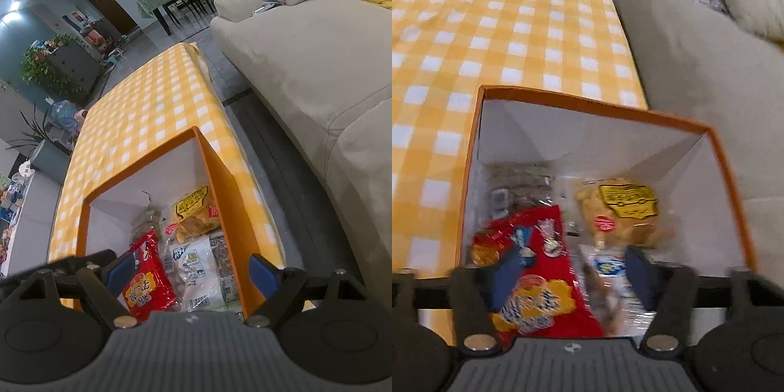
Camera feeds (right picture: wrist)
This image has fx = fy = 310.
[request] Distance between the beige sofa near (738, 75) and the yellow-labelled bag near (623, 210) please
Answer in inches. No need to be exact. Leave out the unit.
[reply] 20
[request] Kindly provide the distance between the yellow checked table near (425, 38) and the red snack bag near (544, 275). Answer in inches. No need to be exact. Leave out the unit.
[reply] 14
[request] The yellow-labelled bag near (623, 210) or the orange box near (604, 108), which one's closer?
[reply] orange box
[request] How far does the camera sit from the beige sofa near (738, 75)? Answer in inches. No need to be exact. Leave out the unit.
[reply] 23
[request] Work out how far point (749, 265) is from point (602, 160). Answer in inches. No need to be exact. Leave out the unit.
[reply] 6
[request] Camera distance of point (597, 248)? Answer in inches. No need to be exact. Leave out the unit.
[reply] 10
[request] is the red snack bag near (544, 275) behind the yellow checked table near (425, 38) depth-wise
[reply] no
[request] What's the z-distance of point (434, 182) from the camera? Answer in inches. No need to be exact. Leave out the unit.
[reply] 11
